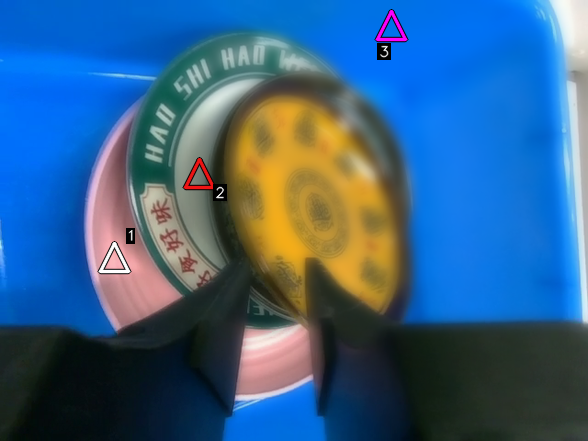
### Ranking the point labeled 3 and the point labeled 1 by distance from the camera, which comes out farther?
The point labeled 3 is further.

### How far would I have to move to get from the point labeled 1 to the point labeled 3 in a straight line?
Estimated: 0.218 m.

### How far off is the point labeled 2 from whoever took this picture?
Estimated at 0.198 m.

